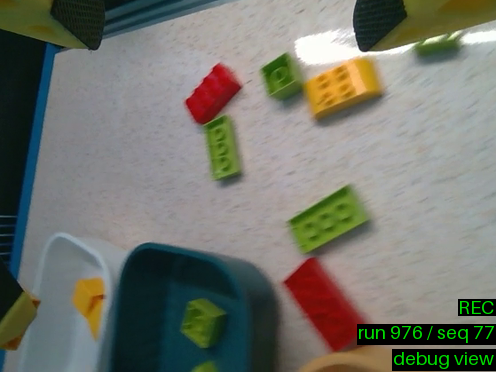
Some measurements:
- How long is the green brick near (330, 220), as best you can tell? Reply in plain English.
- The estimated length of the green brick near (330, 220) is 2.5 in.
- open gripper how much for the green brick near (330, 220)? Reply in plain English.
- In reality, the green brick near (330, 220) is 1.2 in wide.
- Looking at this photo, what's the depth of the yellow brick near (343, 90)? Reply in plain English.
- The depth of the yellow brick near (343, 90) is 10.9 in.
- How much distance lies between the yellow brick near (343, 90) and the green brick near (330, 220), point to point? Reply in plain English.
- The yellow brick near (343, 90) and the green brick near (330, 220) are 4.2 in apart.
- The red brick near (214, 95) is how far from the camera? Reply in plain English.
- The red brick near (214, 95) lies at roughly 14.4 in from the camera.
